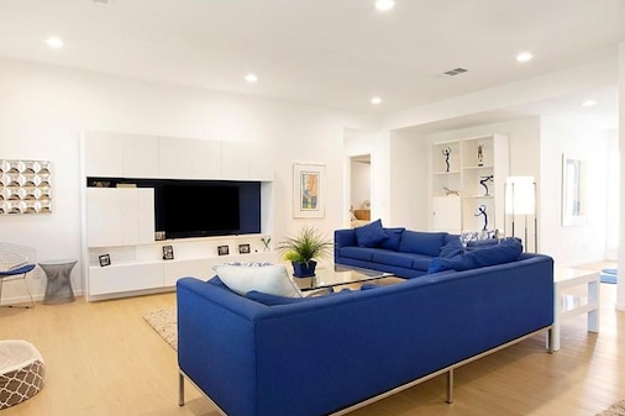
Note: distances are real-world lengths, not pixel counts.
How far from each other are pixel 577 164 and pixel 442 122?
102 inches

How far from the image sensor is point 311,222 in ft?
23.2

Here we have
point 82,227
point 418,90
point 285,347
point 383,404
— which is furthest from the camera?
point 418,90

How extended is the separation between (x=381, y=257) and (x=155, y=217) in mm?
3020

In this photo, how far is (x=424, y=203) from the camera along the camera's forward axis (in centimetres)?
848

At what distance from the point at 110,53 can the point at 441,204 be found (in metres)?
6.10

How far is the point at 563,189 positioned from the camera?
24.2ft

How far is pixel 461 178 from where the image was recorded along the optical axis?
25.3 feet

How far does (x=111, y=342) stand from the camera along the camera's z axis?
3.47 meters

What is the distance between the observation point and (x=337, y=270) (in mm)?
4907

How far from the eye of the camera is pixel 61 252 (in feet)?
16.2

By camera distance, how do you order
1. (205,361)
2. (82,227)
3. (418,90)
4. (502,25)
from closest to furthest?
(205,361) < (502,25) < (82,227) < (418,90)

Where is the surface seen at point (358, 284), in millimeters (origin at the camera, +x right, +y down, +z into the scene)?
(515, 863, 4777)

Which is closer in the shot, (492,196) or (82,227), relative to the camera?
(82,227)

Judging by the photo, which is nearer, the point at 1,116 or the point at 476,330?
the point at 476,330

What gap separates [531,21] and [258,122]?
3868 mm

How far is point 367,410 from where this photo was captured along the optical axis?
2.42 meters

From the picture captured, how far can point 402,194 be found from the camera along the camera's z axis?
26.4 feet

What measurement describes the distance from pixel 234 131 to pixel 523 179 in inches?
161

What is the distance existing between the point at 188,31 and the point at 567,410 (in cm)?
418

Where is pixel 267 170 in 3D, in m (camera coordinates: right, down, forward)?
(-0.68, -0.56, 6.27)

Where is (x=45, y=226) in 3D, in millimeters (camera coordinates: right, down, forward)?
(-3185, 220, 4821)

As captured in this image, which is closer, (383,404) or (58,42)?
(383,404)
